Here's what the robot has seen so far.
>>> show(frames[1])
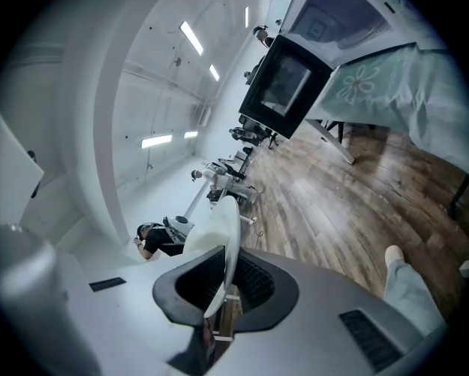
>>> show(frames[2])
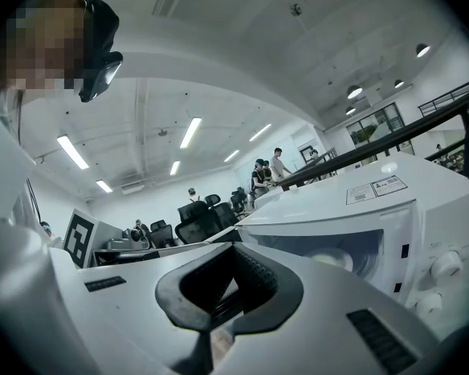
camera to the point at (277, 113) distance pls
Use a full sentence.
The point at (277, 113) has a depth from the camera of 4.14 m.

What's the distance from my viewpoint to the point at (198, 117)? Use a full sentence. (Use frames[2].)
The point at (198, 117) sits 2.33 m from the camera.

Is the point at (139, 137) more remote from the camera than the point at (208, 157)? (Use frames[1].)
no

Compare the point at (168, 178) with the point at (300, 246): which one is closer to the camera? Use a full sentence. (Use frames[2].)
The nearer to the camera, of the point at (168, 178) and the point at (300, 246), is the point at (300, 246).

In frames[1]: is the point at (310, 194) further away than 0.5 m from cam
yes

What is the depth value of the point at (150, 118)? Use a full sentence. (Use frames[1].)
Seen from the camera, the point at (150, 118) lies at a depth of 2.30 m.

